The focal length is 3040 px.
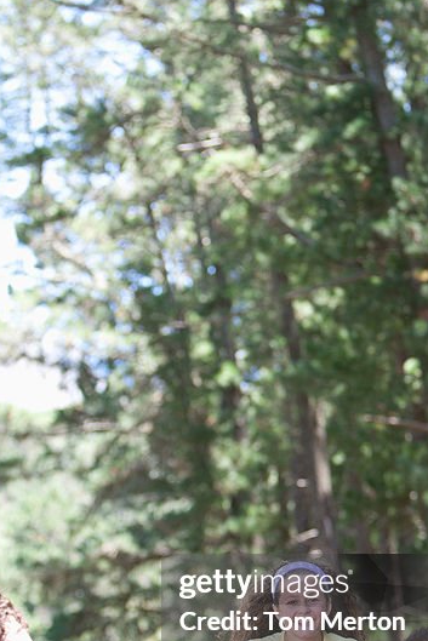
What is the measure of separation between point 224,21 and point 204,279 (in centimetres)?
1830

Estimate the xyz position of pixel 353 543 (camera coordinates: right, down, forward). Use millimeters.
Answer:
(2340, 3743, 50902)

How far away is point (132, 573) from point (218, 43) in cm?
1749

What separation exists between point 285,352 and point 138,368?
16.7 feet

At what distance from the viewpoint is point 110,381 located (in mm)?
52825

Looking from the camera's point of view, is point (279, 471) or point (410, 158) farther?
point (279, 471)

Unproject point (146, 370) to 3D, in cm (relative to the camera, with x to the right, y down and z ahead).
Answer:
(-119, 87, 5326)

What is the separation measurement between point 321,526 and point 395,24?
1392cm

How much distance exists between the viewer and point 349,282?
3701 centimetres

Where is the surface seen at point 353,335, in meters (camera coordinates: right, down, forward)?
(1.75, 0.18, 38.05)

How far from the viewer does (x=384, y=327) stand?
1462 inches

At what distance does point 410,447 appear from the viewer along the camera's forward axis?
34952 mm

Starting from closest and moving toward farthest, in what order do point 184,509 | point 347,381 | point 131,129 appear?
point 347,381, point 131,129, point 184,509

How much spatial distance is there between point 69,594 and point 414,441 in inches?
697

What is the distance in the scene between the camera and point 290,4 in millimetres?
39101

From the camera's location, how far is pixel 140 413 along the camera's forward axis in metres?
53.3

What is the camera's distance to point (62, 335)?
53166mm

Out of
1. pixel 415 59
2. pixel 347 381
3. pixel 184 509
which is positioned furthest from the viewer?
pixel 184 509

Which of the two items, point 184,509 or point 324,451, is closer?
point 324,451

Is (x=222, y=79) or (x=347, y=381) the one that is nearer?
(x=347, y=381)

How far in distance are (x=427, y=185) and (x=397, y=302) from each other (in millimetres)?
3059

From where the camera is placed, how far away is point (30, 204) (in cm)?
4994

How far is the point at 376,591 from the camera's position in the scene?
3504 cm
